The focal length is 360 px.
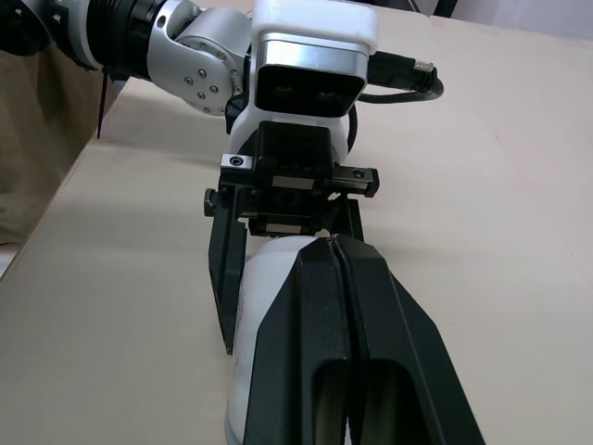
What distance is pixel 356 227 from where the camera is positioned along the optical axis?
0.174 meters

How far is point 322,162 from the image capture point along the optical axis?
163 mm

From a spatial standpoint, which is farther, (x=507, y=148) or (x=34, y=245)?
(x=507, y=148)

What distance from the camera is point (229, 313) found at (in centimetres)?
14.7

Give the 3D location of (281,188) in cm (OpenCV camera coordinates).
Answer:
(-0.8, -1.7, 16.9)

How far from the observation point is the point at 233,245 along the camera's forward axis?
15.9 centimetres

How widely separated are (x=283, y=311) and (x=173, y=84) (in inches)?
8.26

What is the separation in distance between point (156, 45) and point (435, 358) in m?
0.231

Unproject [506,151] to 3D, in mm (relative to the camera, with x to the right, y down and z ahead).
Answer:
(216, -77, 371)

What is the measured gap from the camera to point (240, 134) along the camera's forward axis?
182 millimetres

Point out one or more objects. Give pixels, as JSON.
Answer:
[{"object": "white lid", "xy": [269, 279]}]

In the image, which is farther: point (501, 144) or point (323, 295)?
point (501, 144)

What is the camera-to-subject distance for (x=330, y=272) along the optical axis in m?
0.071

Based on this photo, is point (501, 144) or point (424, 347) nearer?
point (424, 347)

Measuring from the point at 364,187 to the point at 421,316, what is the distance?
11.6cm

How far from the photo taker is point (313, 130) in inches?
6.72

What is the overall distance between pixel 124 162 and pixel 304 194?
0.574ft

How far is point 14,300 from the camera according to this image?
18.8 centimetres
